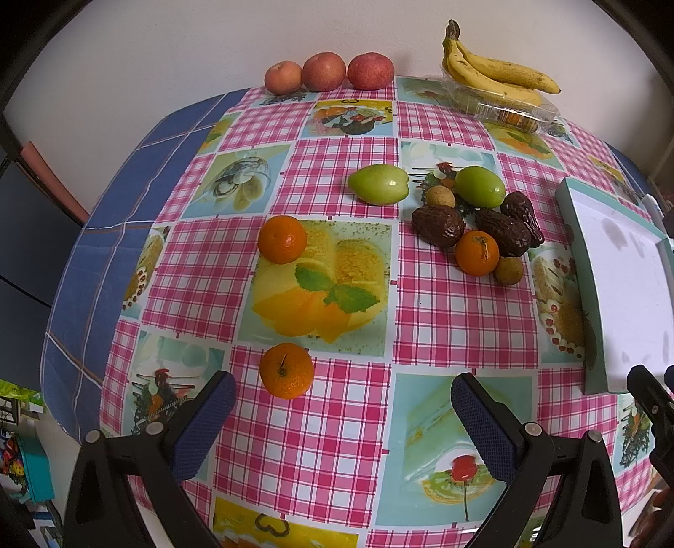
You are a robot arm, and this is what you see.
### Could you estimate how far the point at [243, 496] is from the camera? Use centimeters. No need to be exact. Don't use digits.
Fourteen centimetres.

### When you look at this photo, can you tell me which of the two, the point at [363, 383] or the point at [261, 166], is positioned farther away from the camera that took it?
The point at [261, 166].

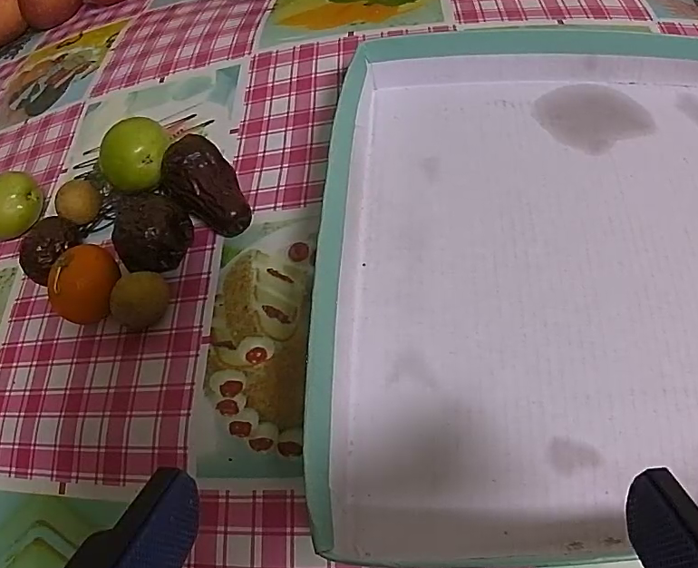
### Could you estimate how far the point at [523, 24] is from the camera? Use centimeters. No need to be exact. Don't use digits.
Twenty-nine centimetres.

### When you look at this photo, can you tell me which of the two, the point at [386, 328] or the point at [13, 359], is positioned farther away from the camera that took it?
The point at [13, 359].

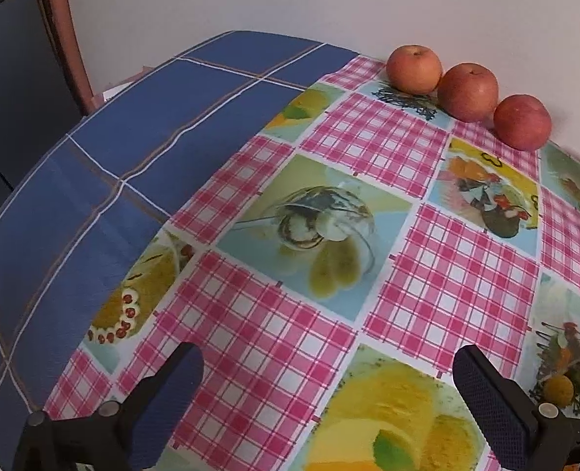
### Could you estimate how far the point at [482, 290] is from the camera? Use centimeters. No need to be exact. Don't use digits.
Nineteen centimetres.

### When you look at this photo, can you tell me which of the two, the point at [117, 69] or the point at [395, 227], is positioned farther away from the camera that took it?
The point at [117, 69].

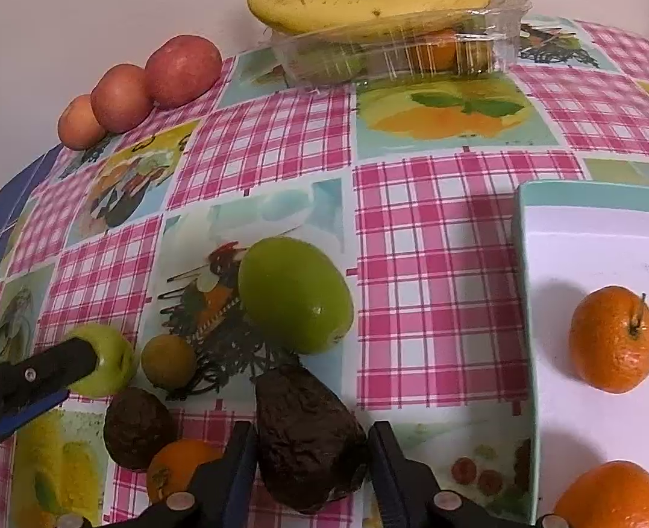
### Could you estimate how far the point at [482, 88] is from the camera? Use centimeters. No need to be exact. Don't use digits.
Twenty-one centimetres.

### When you look at this photo, can you tell me which of the two, the point at [385, 258] or the point at [615, 374], is positioned farther away from the camera that took it?
The point at [385, 258].

